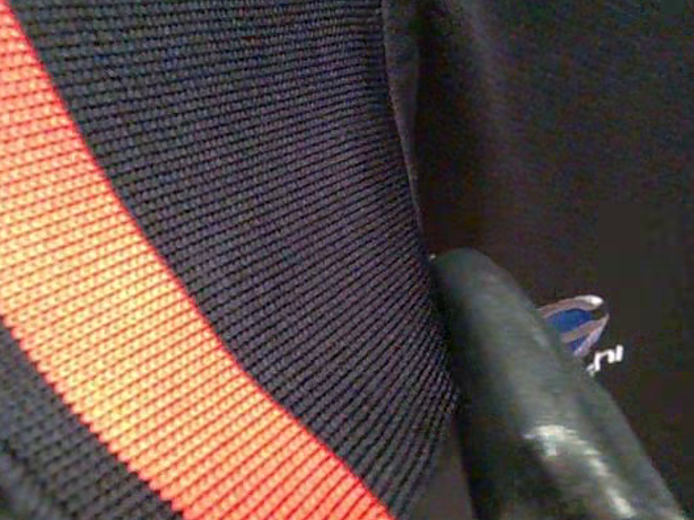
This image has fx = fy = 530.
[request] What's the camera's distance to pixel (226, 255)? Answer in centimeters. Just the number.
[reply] 8
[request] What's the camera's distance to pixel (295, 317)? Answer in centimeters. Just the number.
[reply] 7
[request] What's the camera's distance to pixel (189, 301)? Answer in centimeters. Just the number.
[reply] 7
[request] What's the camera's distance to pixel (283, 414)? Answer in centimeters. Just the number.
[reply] 7
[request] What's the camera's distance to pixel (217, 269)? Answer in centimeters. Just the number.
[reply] 7
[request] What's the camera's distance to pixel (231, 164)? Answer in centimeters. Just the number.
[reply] 7
